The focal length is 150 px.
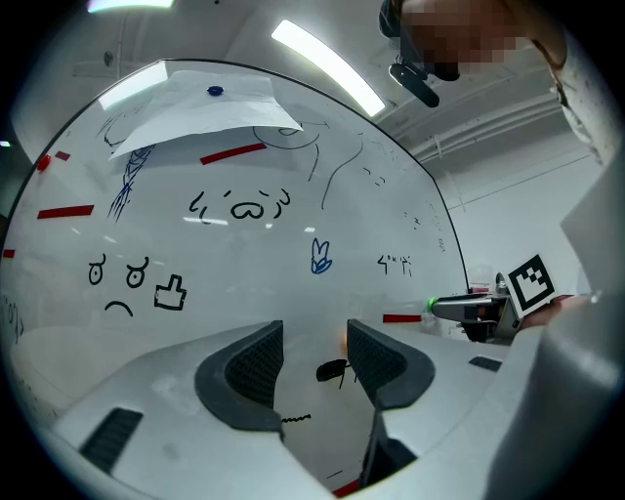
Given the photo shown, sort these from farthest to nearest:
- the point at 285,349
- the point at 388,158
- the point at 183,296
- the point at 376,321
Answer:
the point at 388,158, the point at 376,321, the point at 285,349, the point at 183,296

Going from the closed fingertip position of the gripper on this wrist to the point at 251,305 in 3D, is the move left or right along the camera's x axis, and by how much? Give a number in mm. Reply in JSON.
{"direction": "left", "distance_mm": 57}

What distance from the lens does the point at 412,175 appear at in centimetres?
40.5

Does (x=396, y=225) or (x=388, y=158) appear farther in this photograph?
(x=388, y=158)

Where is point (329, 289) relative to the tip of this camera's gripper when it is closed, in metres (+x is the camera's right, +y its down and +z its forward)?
(0.007, -0.013, 0.032)

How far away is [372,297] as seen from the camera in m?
0.165

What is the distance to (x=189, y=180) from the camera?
4.26 inches

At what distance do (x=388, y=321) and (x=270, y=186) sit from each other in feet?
0.702

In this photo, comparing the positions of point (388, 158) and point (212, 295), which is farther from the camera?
point (388, 158)

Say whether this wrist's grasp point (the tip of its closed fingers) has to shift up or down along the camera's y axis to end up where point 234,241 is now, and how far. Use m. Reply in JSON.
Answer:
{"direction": "up", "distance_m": 0.060}

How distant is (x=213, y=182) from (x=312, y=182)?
0.368ft

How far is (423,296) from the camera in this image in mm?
222

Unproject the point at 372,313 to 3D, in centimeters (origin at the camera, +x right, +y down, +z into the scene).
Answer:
(6.8, 7.6, 15.7)

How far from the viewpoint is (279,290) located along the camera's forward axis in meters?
0.120

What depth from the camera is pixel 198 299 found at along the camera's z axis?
0.090 metres

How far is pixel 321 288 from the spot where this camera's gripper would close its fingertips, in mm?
33

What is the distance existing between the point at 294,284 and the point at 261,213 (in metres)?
0.073

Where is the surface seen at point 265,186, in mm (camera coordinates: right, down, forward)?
(-52, -67, 143)

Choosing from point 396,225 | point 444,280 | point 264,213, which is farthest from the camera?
point 444,280

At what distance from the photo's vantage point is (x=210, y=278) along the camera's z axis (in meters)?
0.098

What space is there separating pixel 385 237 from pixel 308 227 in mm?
129

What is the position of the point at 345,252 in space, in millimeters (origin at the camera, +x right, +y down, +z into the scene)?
(35, 4, 165)

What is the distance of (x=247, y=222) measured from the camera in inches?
4.91

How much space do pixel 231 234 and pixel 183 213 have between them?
0.159 ft

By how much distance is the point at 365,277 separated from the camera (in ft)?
0.553

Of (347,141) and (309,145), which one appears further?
(347,141)

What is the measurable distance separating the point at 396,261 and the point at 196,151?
29.7 cm
